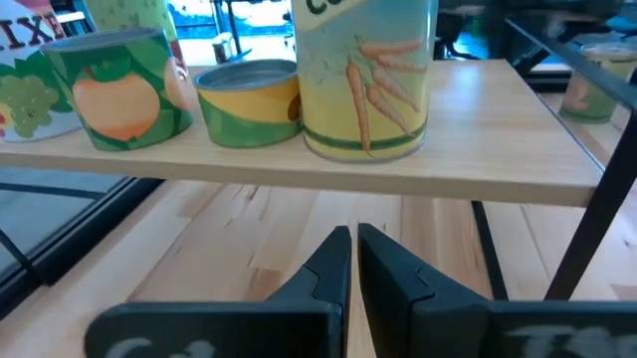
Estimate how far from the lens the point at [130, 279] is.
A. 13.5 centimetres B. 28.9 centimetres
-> B. 28.9 centimetres
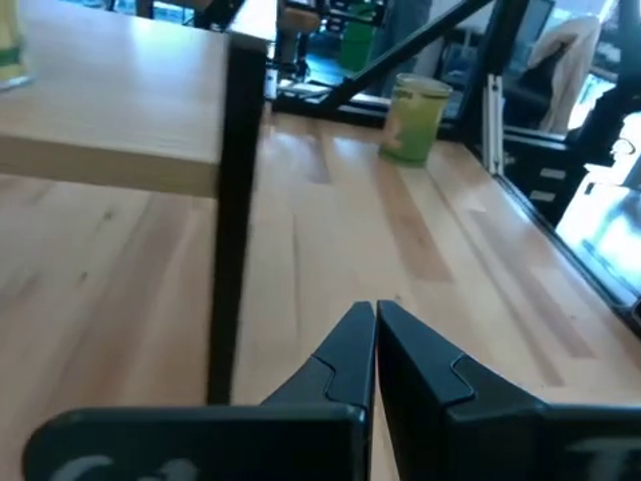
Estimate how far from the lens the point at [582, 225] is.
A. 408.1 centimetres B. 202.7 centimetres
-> B. 202.7 centimetres
